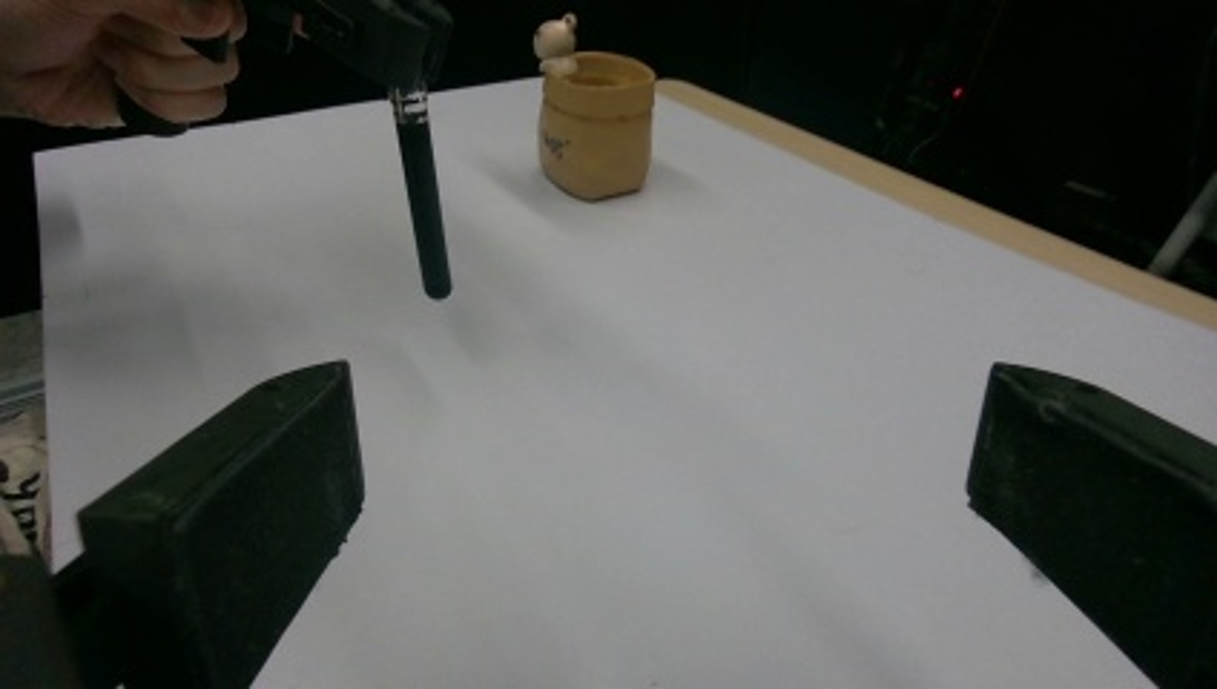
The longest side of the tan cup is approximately 10.4 cm.
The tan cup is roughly 7.2 cm across.
